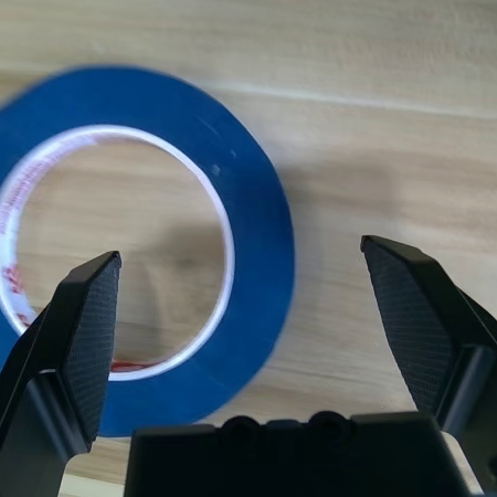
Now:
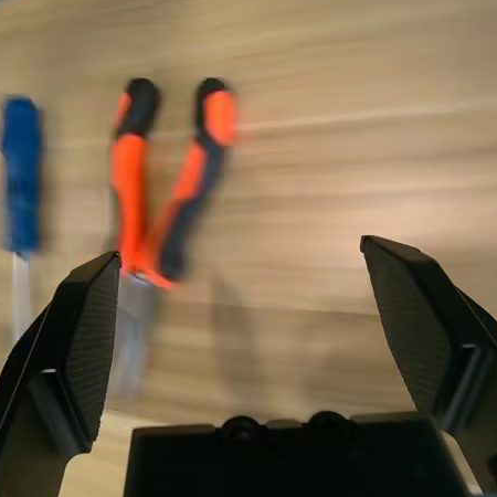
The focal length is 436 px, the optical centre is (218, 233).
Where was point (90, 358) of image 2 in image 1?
on the gripper
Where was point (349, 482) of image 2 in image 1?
on the gripper
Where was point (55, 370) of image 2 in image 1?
on the gripper
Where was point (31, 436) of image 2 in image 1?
on the gripper
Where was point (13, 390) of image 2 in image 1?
on the gripper
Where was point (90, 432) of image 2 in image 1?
on the gripper
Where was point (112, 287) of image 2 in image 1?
on the gripper
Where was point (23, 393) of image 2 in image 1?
on the gripper
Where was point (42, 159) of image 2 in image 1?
out of view
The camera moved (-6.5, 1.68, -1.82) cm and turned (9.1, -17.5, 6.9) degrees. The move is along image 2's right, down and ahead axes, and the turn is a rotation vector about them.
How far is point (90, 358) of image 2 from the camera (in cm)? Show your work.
Match in image 1: it moves with the camera, so can't triangulate
Depth ≈ 9.6 cm
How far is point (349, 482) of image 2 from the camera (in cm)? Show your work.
Match in image 1: it moves with the camera, so can't triangulate
Depth ≈ 6.1 cm
